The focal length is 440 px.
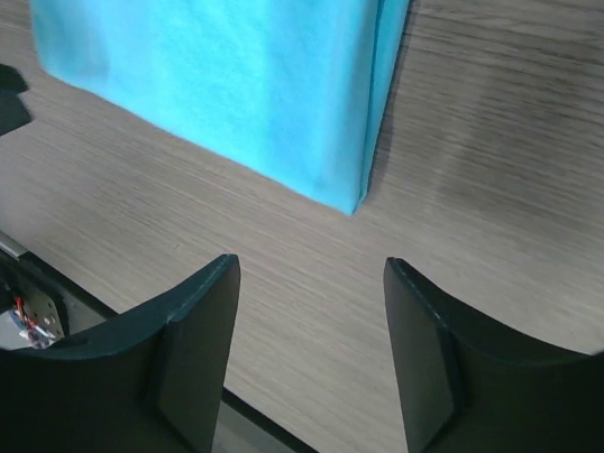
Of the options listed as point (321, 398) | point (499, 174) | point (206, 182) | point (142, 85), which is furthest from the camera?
point (321, 398)

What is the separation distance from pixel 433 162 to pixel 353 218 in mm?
47

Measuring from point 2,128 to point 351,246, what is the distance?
16.2cm

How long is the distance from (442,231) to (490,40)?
7.3cm

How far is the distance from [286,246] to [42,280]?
1.089ft

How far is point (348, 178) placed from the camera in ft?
0.560

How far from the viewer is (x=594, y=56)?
0.120 m

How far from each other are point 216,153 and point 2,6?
0.179m

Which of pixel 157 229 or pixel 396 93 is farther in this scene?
pixel 157 229

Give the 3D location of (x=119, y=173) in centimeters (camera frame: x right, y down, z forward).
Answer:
(-11.7, -3.4, 28.5)

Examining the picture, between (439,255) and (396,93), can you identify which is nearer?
(396,93)

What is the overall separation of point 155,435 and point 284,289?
16.9 centimetres

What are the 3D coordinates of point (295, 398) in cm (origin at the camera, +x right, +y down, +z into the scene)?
(-0.4, 11.2, 29.1)

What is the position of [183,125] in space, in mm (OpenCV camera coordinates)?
(-57, -49, 211)

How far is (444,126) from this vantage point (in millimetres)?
154

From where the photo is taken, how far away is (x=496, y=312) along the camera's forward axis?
6.96 inches

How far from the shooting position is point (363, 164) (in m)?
0.170

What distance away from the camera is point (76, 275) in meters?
0.400

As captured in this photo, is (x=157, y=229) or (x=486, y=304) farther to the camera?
(x=157, y=229)

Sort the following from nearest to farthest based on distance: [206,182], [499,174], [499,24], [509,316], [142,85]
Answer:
[499,24], [499,174], [509,316], [142,85], [206,182]

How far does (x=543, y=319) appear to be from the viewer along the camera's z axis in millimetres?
166

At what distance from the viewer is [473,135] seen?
0.149 m

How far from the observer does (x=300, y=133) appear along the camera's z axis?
0.578ft
